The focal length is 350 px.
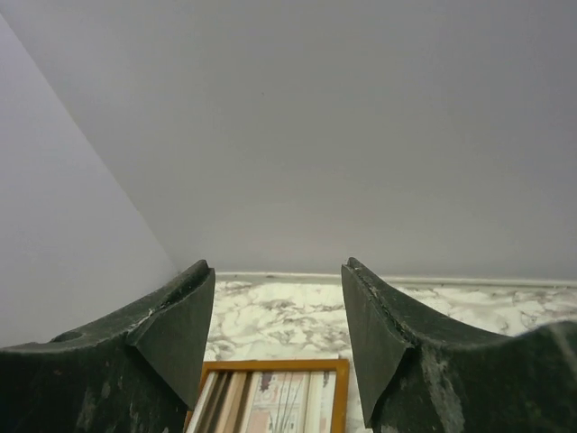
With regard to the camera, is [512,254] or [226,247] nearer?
[512,254]

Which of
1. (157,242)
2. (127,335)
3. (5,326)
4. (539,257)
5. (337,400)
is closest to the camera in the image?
(127,335)

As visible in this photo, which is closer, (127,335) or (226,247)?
(127,335)

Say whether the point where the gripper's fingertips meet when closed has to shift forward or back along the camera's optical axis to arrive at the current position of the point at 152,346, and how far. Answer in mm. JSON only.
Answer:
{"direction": "back", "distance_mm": 67}

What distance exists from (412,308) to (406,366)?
28 mm

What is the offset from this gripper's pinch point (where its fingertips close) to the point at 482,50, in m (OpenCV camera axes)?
(0.289, -0.268, 0.366)

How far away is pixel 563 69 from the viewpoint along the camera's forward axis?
49.8 cm

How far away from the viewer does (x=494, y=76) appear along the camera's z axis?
0.531m

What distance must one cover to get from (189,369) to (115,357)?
4.9 cm

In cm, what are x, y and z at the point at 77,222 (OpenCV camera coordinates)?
(-55.5, 0.8, 90.7)

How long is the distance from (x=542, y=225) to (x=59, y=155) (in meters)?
1.087

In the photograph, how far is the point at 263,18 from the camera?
0.592 metres

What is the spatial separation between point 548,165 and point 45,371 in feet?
2.355

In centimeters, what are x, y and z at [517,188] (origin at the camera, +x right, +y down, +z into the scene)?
(40.6, -5.4, 62.6)

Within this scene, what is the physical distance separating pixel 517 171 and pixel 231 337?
2.305 ft

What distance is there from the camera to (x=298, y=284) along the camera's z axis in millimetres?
935

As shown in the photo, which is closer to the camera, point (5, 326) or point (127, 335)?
point (127, 335)

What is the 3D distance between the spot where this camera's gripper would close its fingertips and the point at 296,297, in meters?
0.773

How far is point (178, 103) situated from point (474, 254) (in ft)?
2.333

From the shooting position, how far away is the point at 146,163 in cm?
92.9

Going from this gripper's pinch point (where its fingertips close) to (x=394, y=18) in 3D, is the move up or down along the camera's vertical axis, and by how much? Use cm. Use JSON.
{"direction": "up", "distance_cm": 32.1}

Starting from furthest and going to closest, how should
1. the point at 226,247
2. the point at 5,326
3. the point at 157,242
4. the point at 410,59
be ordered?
the point at 157,242 > the point at 226,247 > the point at 5,326 > the point at 410,59

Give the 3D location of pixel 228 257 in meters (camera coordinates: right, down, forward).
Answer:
(-0.186, 0.114, 1.048)

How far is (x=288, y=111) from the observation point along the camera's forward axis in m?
0.687

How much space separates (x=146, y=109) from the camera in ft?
2.659

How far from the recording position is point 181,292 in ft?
0.342

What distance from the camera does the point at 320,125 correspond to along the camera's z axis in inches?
26.87
